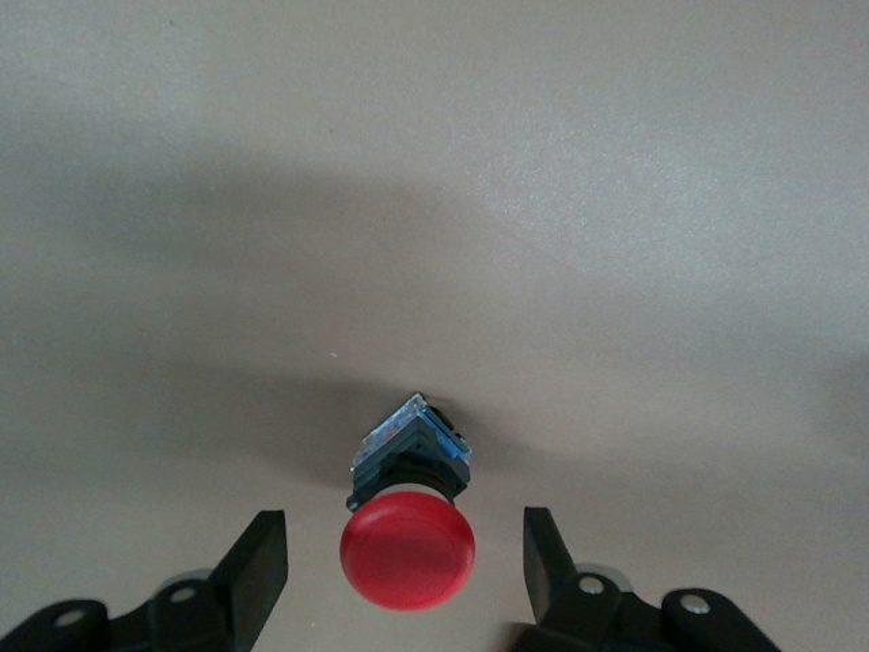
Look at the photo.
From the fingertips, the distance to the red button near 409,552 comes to 2 cm.
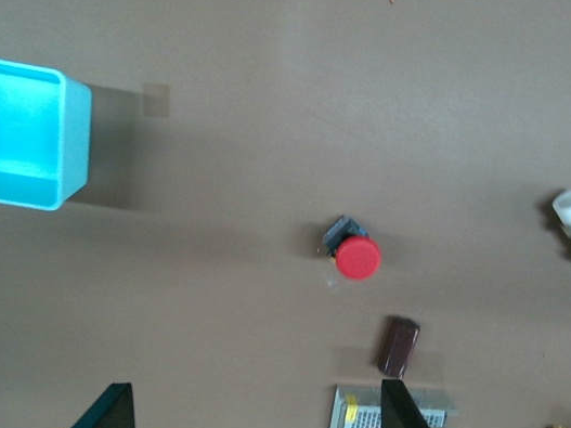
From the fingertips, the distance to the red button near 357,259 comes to 21 cm.
